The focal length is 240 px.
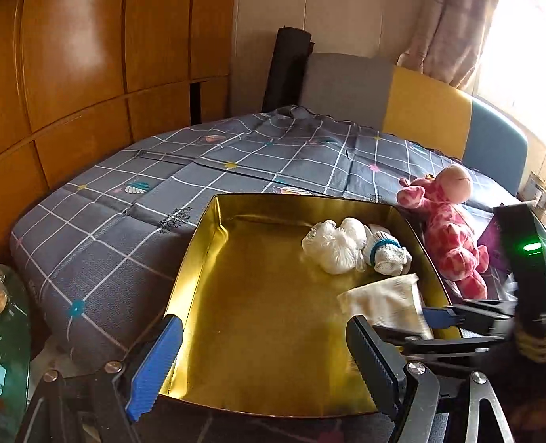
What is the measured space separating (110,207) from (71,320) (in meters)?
0.24

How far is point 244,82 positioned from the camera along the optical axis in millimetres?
1277

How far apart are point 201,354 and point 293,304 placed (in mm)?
112

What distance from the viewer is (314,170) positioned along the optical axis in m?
0.53

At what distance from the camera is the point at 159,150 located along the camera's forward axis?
24.06 inches

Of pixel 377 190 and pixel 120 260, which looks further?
pixel 377 190

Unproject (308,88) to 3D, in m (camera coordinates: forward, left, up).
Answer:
(0.968, -0.159, 0.600)

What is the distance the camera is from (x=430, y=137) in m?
0.82

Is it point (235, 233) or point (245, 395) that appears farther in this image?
point (235, 233)

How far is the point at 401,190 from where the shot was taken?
0.33 metres

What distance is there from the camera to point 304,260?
312 millimetres

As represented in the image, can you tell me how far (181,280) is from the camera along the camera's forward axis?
21.9 centimetres

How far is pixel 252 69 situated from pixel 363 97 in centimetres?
69.2

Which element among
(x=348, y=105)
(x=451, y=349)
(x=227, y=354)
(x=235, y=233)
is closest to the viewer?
(x=451, y=349)

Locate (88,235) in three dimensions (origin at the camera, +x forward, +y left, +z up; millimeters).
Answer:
(318, 305, -14)

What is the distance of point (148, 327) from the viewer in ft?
0.70

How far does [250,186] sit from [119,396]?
0.43m
